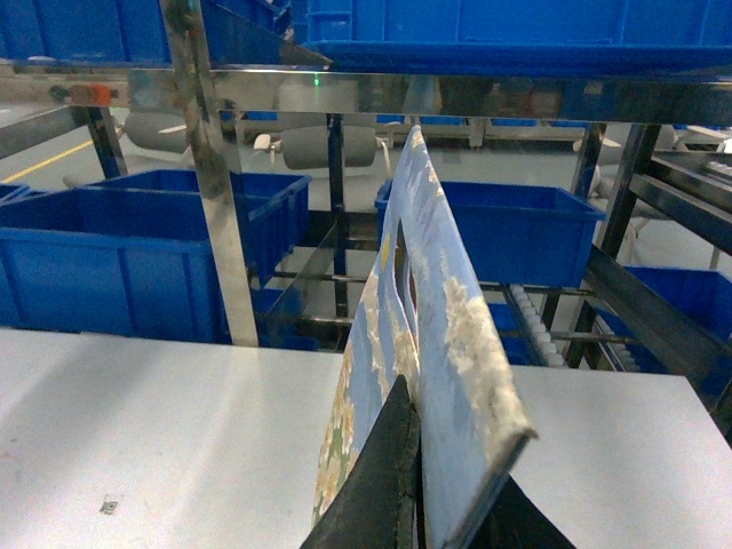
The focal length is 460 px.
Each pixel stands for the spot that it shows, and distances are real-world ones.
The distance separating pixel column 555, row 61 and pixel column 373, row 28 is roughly 0.168 m.
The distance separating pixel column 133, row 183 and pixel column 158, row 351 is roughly 0.738 m.
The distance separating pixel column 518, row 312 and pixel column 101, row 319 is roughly 0.734 m.
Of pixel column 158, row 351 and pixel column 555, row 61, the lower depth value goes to pixel column 555, row 61.
